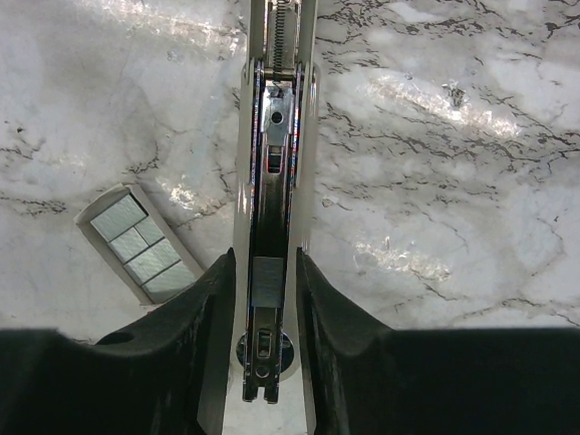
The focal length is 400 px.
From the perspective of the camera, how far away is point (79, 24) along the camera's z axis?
159 mm

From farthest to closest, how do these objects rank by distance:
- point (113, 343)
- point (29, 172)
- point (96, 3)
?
point (29, 172) > point (96, 3) > point (113, 343)

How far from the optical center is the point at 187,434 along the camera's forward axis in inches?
2.83

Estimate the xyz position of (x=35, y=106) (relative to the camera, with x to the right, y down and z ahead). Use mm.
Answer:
(-112, -49, 169)

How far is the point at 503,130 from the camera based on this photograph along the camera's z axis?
16.7 centimetres

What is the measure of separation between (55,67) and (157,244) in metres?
0.087

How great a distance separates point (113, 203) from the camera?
0.168 m

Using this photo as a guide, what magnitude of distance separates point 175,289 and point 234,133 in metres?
0.078

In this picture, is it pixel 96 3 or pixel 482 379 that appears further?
pixel 96 3

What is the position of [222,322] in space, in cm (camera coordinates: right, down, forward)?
(-1.9, 2.9, 11.0)

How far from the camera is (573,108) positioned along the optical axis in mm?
164

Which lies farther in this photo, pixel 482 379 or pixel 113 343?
pixel 113 343

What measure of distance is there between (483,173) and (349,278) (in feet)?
0.247

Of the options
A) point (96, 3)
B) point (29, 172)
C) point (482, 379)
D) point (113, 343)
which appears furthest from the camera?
point (29, 172)

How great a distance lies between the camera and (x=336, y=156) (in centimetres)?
17.2

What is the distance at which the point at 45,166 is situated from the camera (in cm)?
17.6

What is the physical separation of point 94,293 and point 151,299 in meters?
0.032

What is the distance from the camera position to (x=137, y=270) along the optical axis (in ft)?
0.599

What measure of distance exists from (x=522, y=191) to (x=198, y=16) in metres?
0.158

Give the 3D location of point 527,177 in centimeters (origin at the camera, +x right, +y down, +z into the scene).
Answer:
(10.4, -1.7, 17.3)

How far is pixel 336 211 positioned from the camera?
179 millimetres

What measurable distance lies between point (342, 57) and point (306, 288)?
0.330 feet

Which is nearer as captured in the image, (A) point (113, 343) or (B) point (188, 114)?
(A) point (113, 343)
